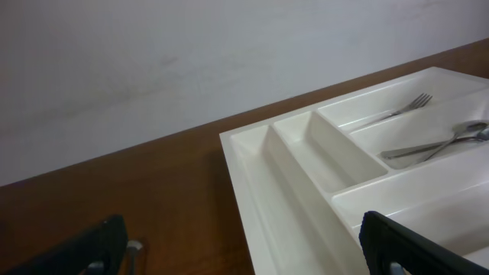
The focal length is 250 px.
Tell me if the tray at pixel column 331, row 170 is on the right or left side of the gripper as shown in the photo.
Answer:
right
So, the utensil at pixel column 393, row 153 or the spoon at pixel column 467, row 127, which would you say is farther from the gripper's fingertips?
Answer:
spoon
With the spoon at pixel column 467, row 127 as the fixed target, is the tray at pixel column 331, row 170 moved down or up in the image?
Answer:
up
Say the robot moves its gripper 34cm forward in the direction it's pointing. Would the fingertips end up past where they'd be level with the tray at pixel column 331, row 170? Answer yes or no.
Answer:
yes
